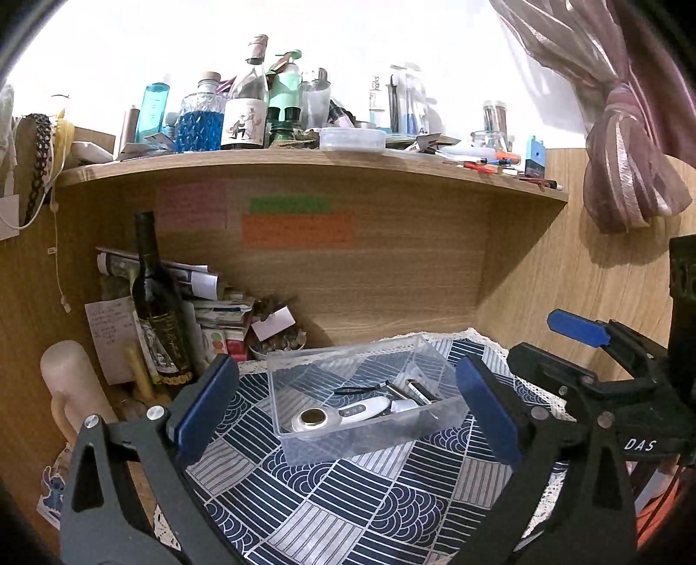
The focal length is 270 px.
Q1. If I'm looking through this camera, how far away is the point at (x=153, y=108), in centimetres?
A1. 24.8

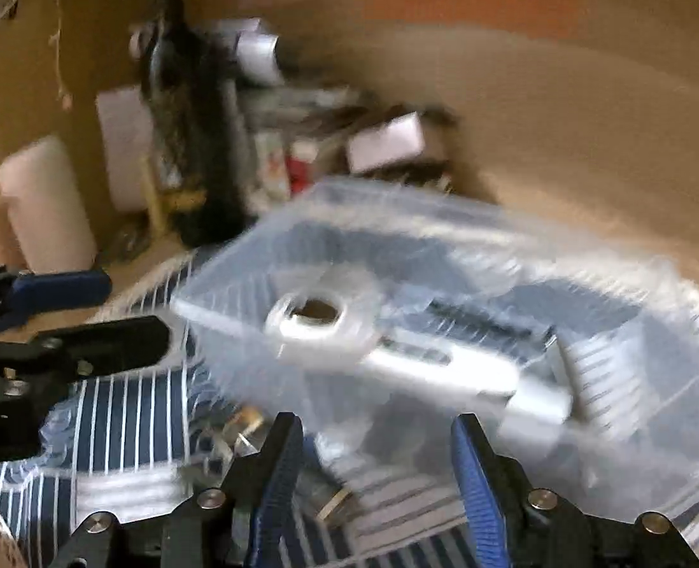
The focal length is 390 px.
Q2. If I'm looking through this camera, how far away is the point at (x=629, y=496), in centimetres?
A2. 11.3

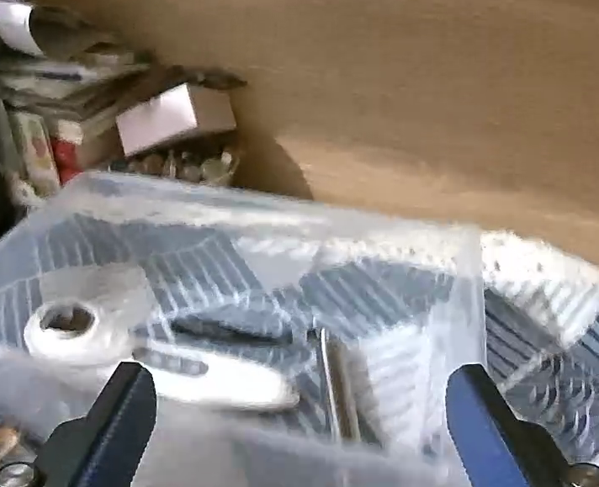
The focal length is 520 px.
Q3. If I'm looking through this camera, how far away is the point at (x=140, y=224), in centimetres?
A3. 38.5

